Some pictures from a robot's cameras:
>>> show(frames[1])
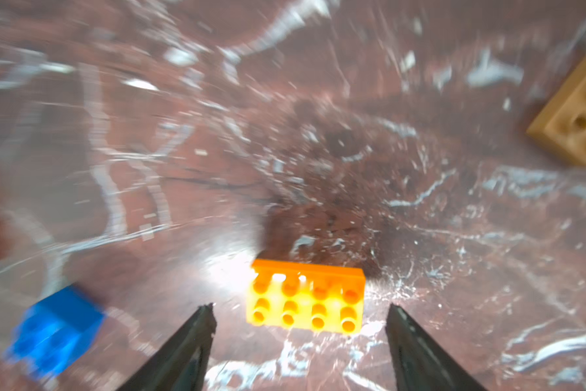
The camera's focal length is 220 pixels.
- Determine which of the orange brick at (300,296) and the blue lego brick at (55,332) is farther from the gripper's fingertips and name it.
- the blue lego brick
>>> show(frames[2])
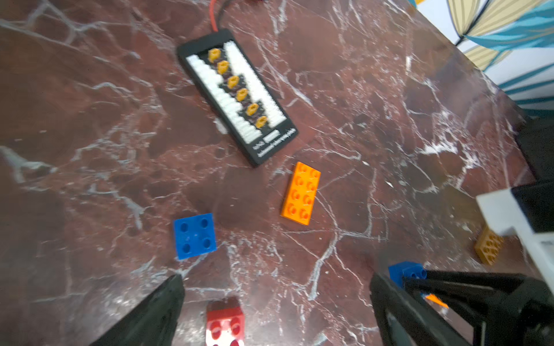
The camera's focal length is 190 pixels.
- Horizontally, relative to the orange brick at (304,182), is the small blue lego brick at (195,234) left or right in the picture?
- left
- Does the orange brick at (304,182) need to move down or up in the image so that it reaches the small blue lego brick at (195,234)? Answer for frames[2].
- down
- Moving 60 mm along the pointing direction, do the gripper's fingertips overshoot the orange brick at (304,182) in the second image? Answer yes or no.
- no
